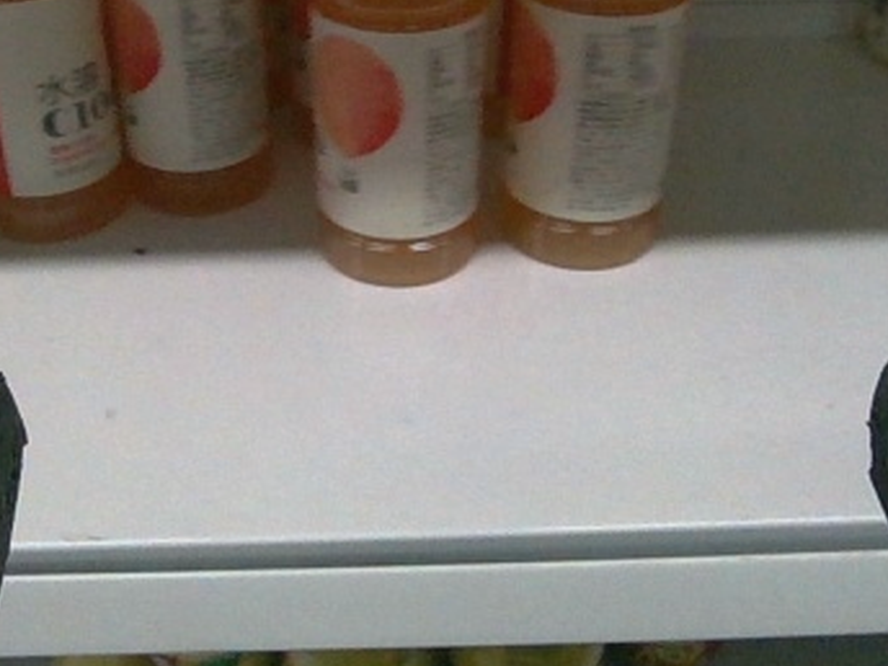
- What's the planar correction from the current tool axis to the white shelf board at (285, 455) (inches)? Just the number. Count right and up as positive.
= (-1.1, -6.5)
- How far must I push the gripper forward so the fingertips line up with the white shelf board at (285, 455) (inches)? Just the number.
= 6.4
